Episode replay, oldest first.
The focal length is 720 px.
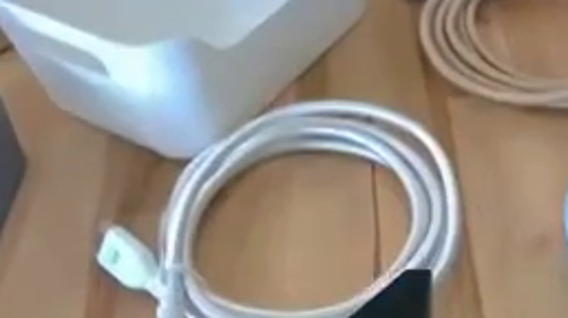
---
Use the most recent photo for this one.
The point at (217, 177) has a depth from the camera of 14.8 inches.
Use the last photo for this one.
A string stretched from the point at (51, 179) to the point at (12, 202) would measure 0.8 inches.
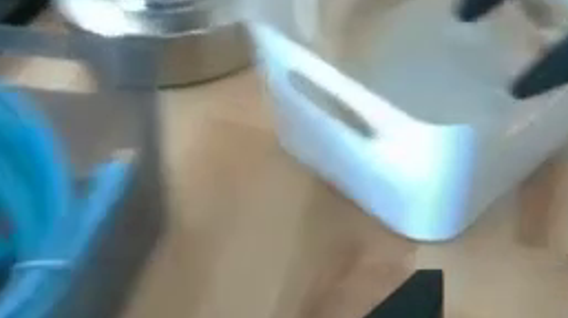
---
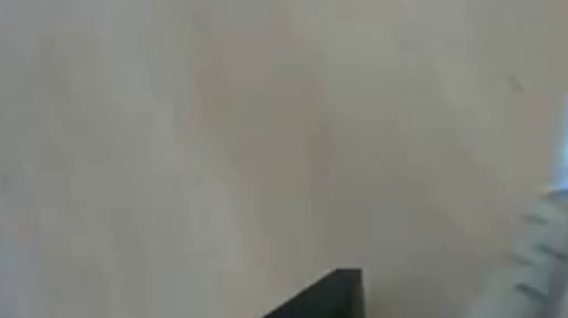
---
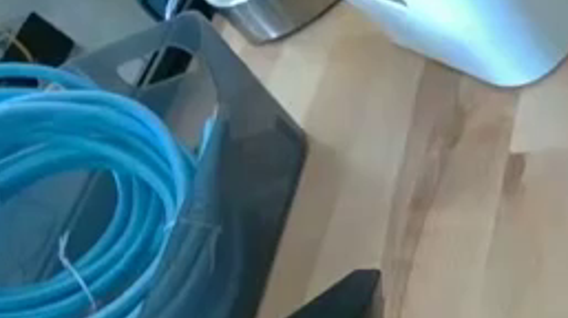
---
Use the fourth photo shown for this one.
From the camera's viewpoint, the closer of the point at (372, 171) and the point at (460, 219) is the point at (460, 219).
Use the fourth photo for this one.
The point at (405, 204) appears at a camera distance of 12.0 inches.
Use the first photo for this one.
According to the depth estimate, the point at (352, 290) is 12.8 inches from the camera.
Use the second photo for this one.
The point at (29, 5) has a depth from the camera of 19.4 inches.
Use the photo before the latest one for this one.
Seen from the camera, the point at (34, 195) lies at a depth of 5.0 inches.
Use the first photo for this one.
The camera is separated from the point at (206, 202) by 14.5 inches.
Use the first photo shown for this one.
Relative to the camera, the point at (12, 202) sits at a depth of 16.0 inches.
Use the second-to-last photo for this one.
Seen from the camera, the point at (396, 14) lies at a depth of 4.8 inches.
